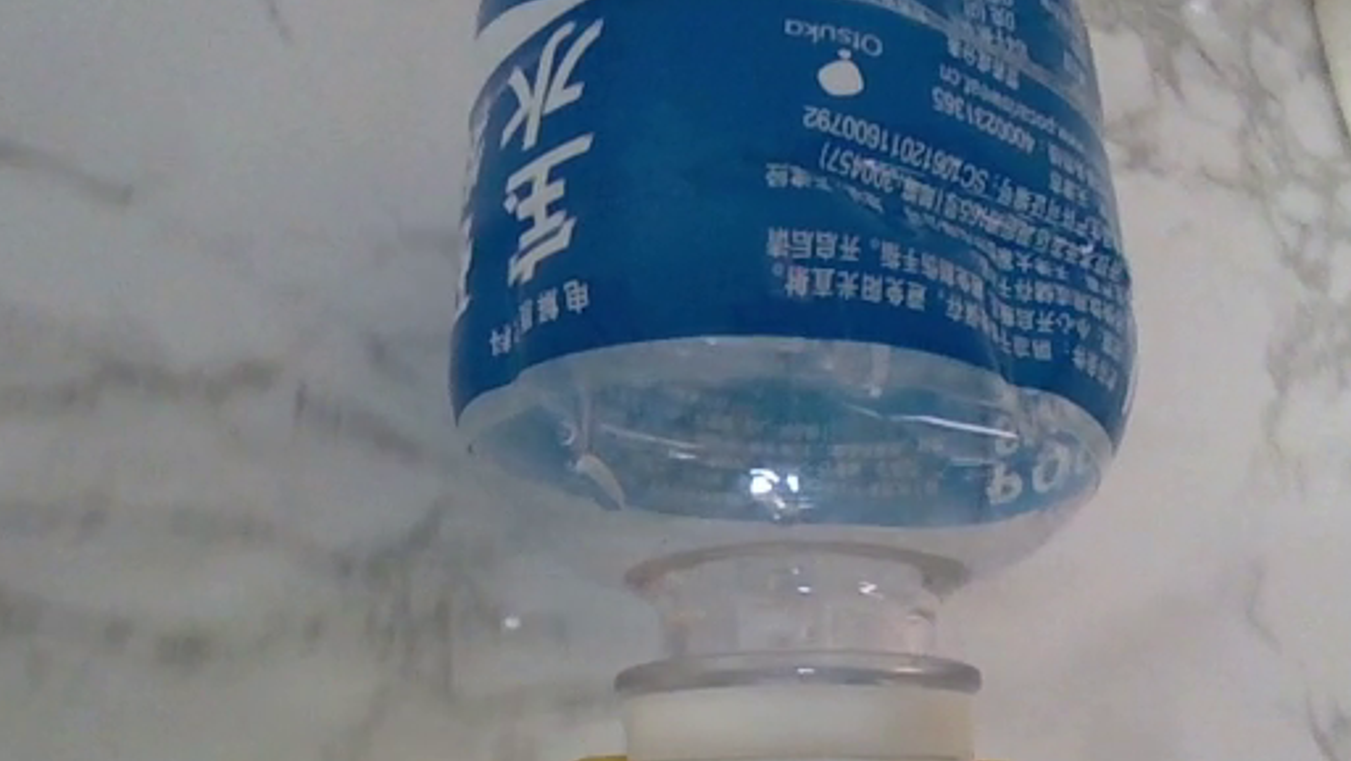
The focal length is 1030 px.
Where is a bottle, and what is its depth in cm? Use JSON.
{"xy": [791, 341], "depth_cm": 7.2}
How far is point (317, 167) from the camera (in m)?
0.117
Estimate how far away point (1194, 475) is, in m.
0.203
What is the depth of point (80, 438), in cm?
9.7
